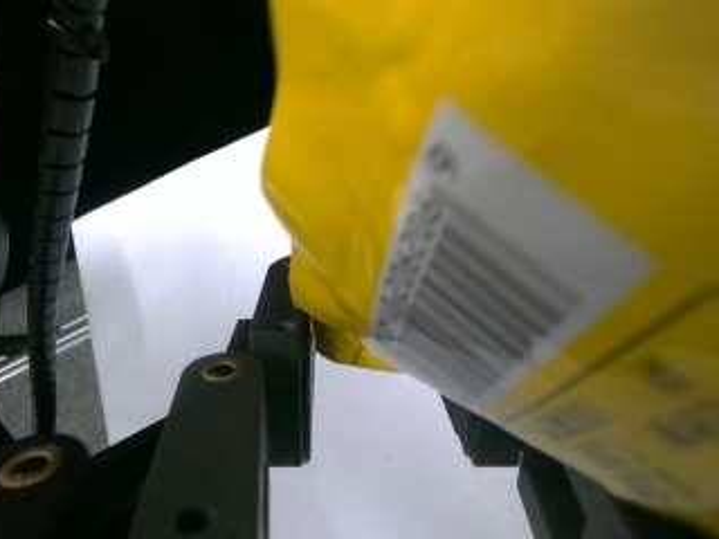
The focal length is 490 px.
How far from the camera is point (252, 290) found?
28.8cm

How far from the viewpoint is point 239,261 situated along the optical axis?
305 millimetres

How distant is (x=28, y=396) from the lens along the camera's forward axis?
1060mm

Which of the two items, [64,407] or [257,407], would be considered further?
[64,407]

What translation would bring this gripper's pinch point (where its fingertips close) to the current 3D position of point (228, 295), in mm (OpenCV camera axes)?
(-82, 9, 176)

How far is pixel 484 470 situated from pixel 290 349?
15.1 centimetres

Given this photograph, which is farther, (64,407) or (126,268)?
(64,407)

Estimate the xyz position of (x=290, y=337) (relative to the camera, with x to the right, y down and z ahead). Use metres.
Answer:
(-0.012, 0.012, 0.084)

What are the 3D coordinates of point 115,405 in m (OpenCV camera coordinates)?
(-0.131, 0.073, 0.255)

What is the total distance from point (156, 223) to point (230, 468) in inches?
12.57

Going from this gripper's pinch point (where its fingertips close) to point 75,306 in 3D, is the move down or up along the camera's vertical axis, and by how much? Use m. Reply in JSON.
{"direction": "down", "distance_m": 0.091}

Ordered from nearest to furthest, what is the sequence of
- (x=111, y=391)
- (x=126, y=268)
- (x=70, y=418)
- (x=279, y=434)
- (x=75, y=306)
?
1. (x=279, y=434)
2. (x=111, y=391)
3. (x=126, y=268)
4. (x=70, y=418)
5. (x=75, y=306)

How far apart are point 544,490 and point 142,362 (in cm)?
24.6

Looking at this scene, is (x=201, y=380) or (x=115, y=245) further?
(x=115, y=245)

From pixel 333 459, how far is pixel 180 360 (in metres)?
0.106

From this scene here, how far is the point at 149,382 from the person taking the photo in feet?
0.855

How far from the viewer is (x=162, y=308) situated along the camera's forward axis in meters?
0.292

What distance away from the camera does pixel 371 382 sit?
0.238m

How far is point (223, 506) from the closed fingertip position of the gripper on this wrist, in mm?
66

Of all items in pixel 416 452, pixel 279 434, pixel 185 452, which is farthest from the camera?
pixel 416 452

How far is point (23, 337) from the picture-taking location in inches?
45.30

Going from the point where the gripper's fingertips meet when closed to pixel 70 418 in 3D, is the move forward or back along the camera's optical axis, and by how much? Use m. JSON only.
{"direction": "forward", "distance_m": 0.913}

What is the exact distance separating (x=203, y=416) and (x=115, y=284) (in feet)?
0.932

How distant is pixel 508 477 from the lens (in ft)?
0.657

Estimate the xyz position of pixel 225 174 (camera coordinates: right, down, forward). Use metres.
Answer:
(-0.101, -0.072, 0.363)

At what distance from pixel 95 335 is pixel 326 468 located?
0.170 m

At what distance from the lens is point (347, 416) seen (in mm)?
229
